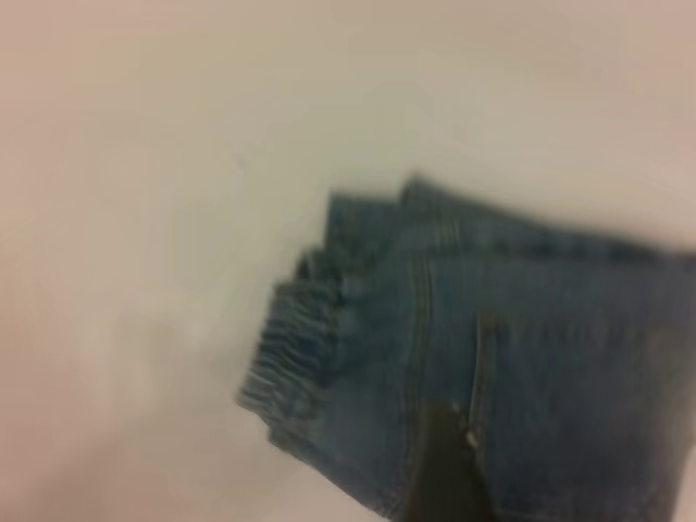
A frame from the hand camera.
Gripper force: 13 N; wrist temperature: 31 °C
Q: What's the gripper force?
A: The gripper force is 13 N.
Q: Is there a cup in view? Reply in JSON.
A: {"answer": "no"}
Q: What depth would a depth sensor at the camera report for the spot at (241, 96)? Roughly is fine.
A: 50 centimeters
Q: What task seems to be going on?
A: Folding or handling clothes
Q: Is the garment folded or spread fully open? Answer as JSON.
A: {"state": "folded"}
